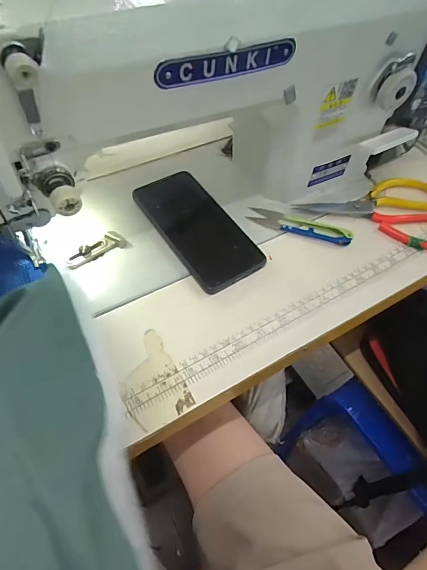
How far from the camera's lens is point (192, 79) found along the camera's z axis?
278 mm

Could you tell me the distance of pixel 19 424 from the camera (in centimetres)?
20.7

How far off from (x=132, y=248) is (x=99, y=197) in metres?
0.085

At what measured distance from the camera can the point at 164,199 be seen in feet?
1.360

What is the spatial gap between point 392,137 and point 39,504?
1.439 ft

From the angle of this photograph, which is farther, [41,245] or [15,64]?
[41,245]

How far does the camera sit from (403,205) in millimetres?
456

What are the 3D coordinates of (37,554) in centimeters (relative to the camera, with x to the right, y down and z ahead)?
(-8.4, 12.8, 18.2)

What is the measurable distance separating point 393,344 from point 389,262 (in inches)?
9.78

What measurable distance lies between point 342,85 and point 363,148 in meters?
0.078

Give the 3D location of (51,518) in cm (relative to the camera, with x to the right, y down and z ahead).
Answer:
(-7.9, 11.4, 18.7)

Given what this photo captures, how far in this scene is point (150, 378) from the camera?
0.329 meters

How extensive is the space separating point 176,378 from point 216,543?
0.230 m

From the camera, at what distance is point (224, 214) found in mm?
425

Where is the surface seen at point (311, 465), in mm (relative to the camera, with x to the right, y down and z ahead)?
(193, 354, 752)

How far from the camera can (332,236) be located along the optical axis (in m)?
0.426

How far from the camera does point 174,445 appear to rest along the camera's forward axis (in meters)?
0.487

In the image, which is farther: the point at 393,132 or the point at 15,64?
the point at 393,132

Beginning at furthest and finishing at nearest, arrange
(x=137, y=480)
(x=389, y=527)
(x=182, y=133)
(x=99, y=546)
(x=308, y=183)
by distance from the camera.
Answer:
(x=137, y=480) → (x=389, y=527) → (x=182, y=133) → (x=308, y=183) → (x=99, y=546)

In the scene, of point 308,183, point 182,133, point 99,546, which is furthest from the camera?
point 182,133

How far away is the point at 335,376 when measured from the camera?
1.028 metres

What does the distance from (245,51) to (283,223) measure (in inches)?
7.58

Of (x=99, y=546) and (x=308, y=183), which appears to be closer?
(x=99, y=546)
